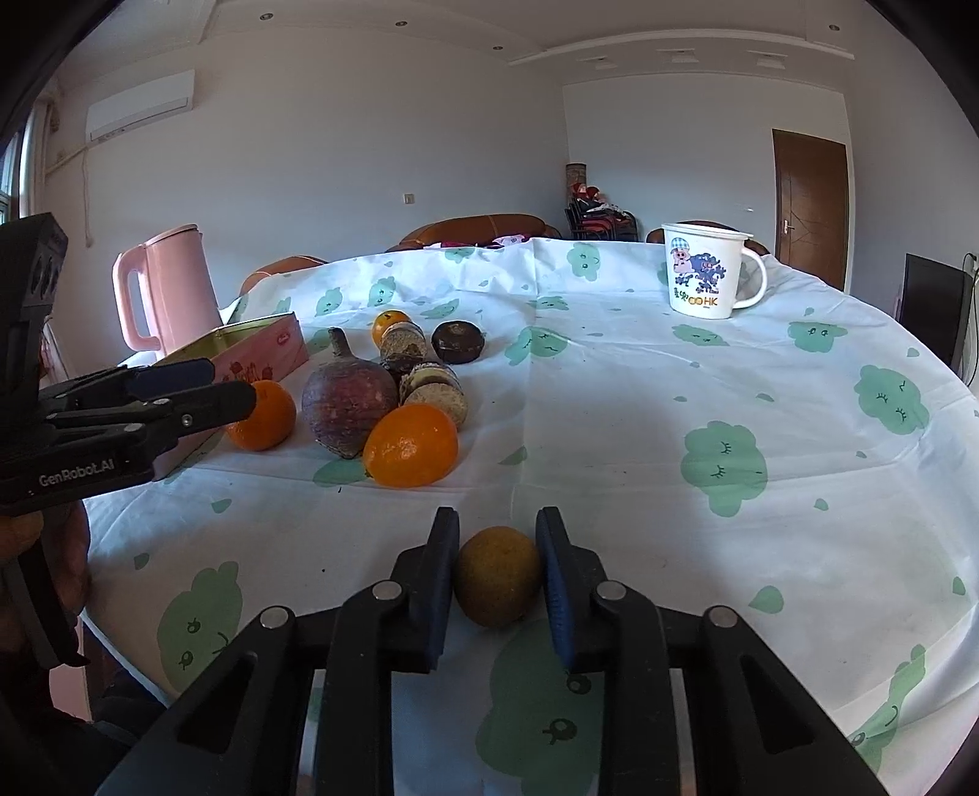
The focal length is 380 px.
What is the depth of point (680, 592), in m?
0.101
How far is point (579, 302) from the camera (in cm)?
39.8
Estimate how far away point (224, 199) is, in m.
1.661
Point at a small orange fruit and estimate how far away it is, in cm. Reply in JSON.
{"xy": [392, 316], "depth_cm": 28.4}
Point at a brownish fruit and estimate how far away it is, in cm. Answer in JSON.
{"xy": [497, 573], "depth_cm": 9.1}
